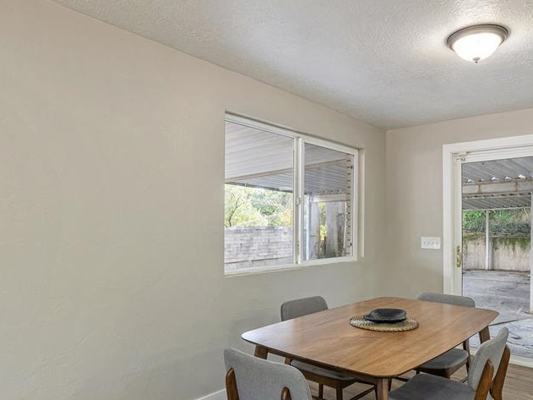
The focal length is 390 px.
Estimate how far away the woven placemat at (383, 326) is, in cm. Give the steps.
Opposite edges: (349, 323), (418, 325)
Physical size: about 38.3 cm
Apparent size = sqrt((418 - 349)^2 + (325 - 323)^2) = 69 px
Depth = focal length * physical size / apparent size = 390 * 38.3 / 69 = 216.5 cm
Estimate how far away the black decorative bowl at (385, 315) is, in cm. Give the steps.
Opposite edges: (363, 316), (406, 316)
Physical size: about 25.3 cm
Apparent size = 406 - 363 = 43 px
Depth = focal length * physical size / apparent size = 390 * 25.3 / 43 = 229.5 cm
